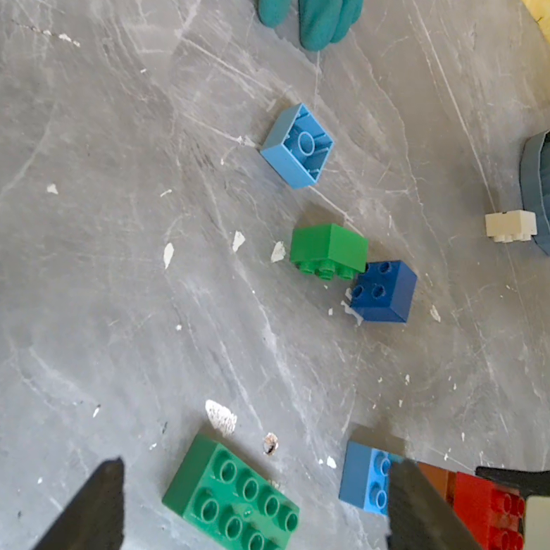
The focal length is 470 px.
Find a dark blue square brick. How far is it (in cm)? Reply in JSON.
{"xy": [382, 291], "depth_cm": 29.0}
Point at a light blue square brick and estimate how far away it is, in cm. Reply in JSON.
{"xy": [297, 154], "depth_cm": 26.7}
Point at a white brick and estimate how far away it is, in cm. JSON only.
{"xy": [509, 227], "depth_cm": 42.5}
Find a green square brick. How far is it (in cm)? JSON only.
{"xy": [328, 250], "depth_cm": 25.7}
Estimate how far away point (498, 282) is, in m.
0.443
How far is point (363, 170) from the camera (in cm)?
33.4
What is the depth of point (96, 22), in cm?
22.0
